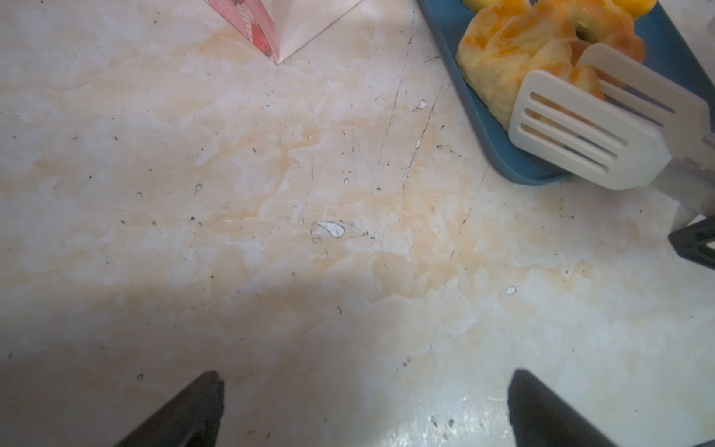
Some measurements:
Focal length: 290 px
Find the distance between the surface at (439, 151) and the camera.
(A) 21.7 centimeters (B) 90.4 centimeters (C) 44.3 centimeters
(A)
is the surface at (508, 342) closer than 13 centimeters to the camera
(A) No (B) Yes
(A)
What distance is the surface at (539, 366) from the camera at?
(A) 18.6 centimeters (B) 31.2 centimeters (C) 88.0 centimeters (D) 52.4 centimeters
(A)
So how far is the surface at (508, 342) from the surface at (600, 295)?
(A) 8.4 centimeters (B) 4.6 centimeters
(A)
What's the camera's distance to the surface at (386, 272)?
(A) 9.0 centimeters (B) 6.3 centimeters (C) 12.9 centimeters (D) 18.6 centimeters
(D)
